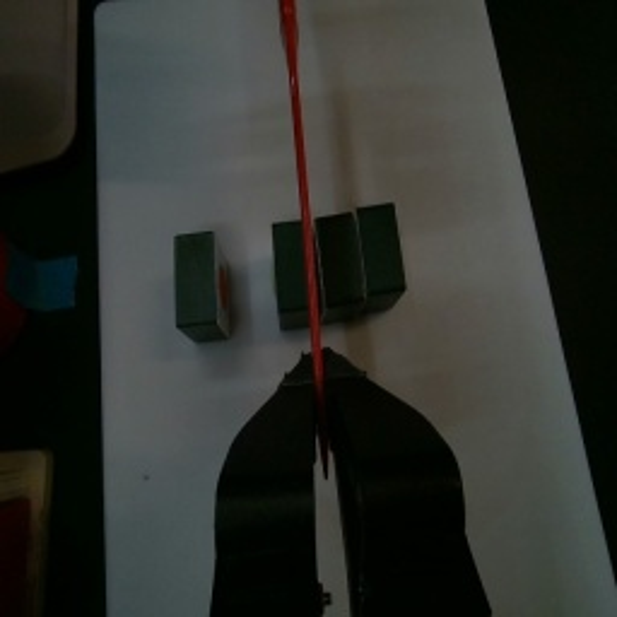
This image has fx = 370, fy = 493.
Estimate depth: pixel (x=237, y=73). (Unit: metres)
Approximately 0.270 m.
For this image, determine the depth of pixel (x=138, y=56). (Unit: metres)
Approximately 0.277 m.
what depth is pixel (x=124, y=68) at
(Unit: metres)
Approximately 0.275 m.
How far off is pixel (x=591, y=538) from whoever took this picture, in metres?
Approximately 0.209 m.
How far is pixel (x=237, y=73) to pixel (x=124, y=68), in metres?
Approximately 0.087 m.
distance from camera to pixel (x=261, y=95), in metres?
Approximately 0.264 m.
What's the z-distance of pixel (x=550, y=336) from the camera, in metres?
Approximately 0.232 m.
